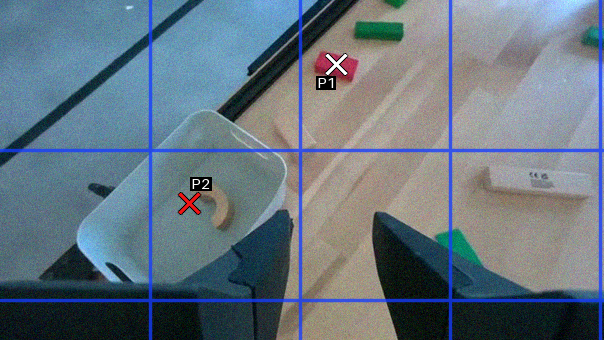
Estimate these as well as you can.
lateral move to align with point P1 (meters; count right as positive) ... 0.036
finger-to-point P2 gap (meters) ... 0.326
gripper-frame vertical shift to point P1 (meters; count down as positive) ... -0.053
